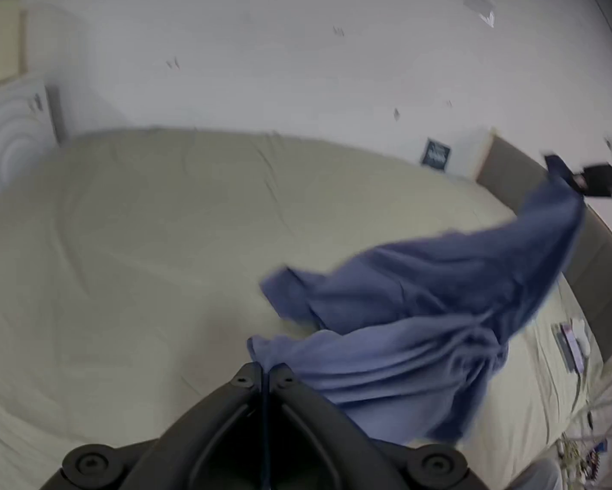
farther from camera (the spot at pixel x=56, y=320 vs the spot at pixel x=407, y=98): spot at pixel x=407, y=98
which farther the spot at pixel x=321, y=102 or the spot at pixel x=209, y=251: spot at pixel x=321, y=102
the spot at pixel x=67, y=353 camera depth (cm): 18.3
